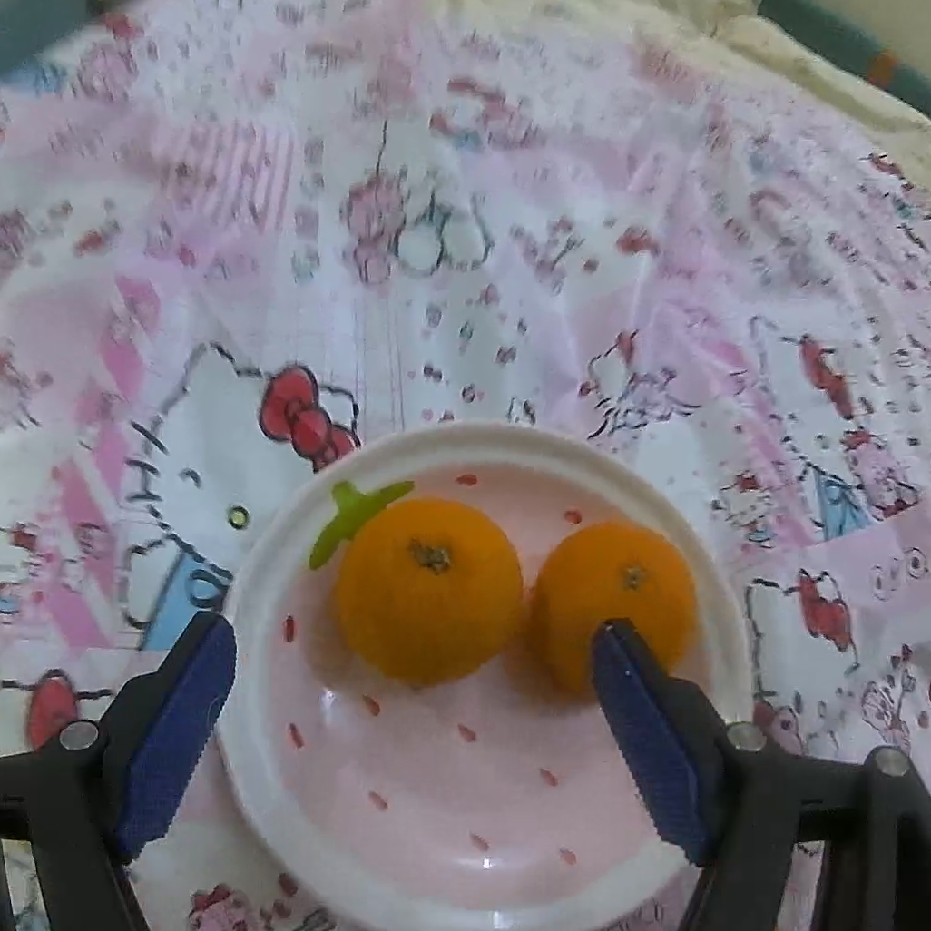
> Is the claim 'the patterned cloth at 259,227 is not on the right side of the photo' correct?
yes
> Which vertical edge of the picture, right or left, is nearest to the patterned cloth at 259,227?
left
